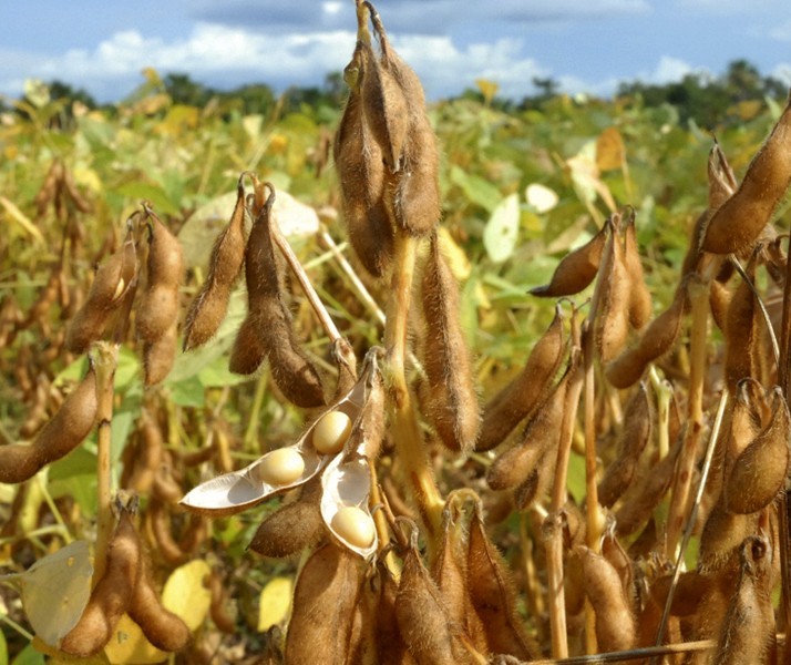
### How far from the yellow leaf seen at (x=58, y=591) is the soybean seed seen at (x=279, y=467) (millimeters)?
86

